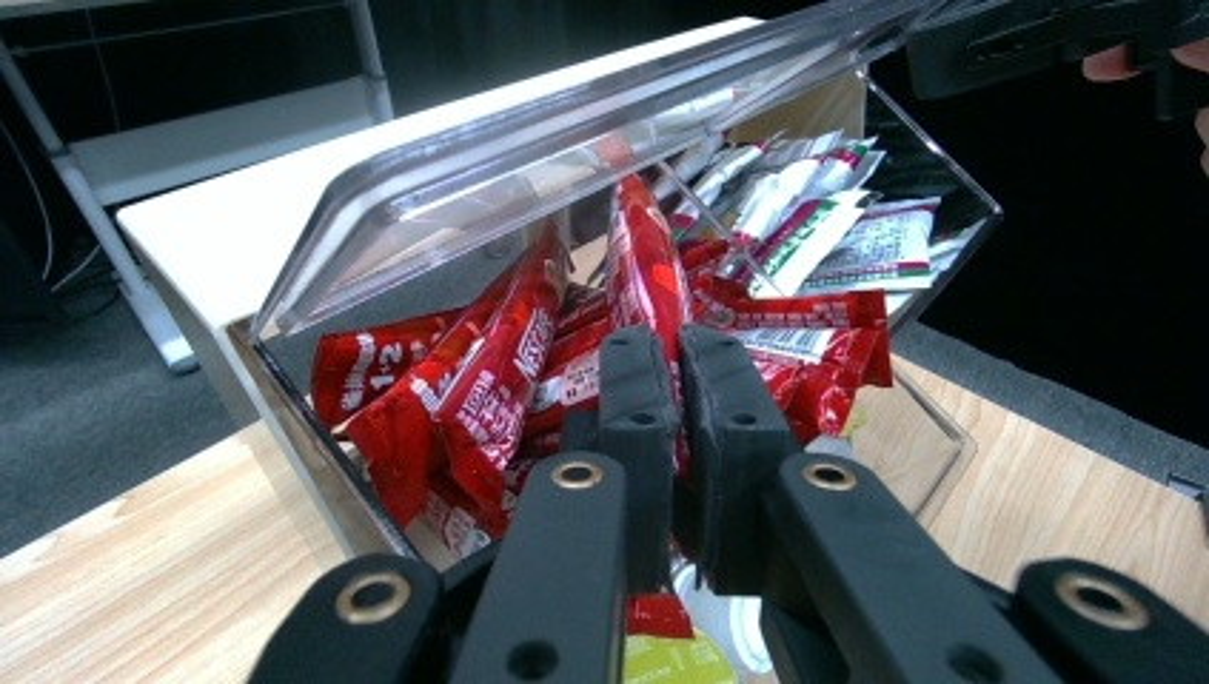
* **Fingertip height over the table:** 23.9 centimetres
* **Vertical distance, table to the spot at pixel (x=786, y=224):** 21.2 centimetres
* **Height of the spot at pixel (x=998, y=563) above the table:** 0.0 centimetres
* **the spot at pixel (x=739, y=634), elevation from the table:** 7.3 centimetres
